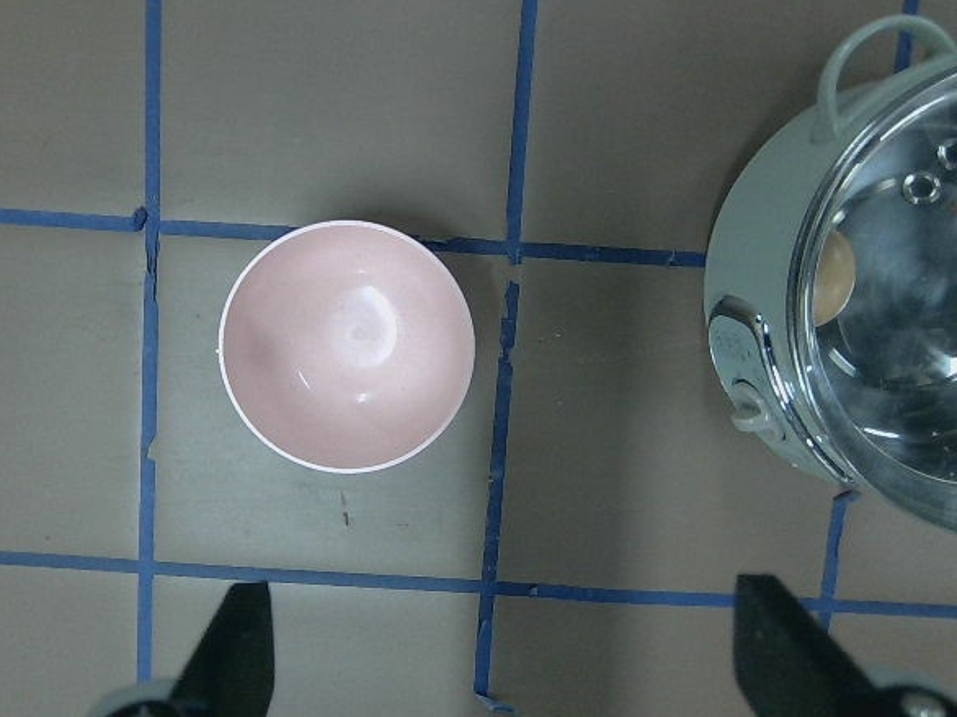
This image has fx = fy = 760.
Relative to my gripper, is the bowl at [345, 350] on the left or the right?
Left
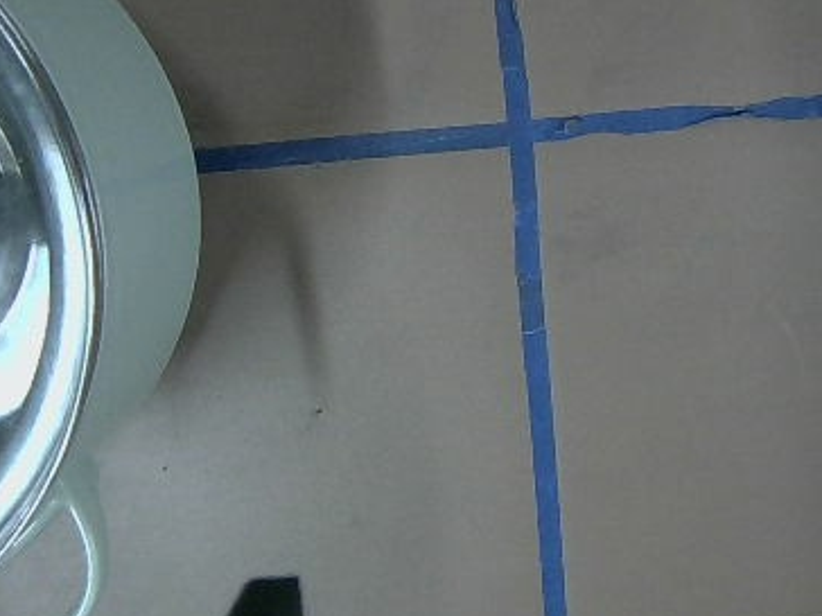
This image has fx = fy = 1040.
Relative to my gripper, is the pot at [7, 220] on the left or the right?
Left
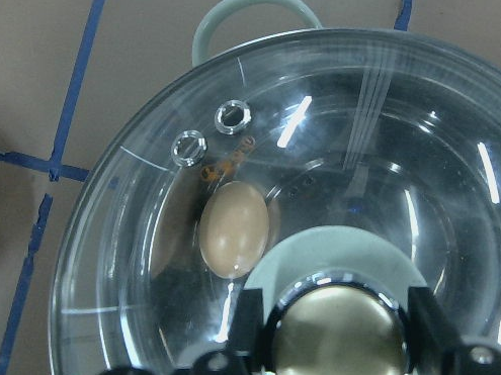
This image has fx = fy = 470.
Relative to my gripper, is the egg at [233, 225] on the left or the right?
Left
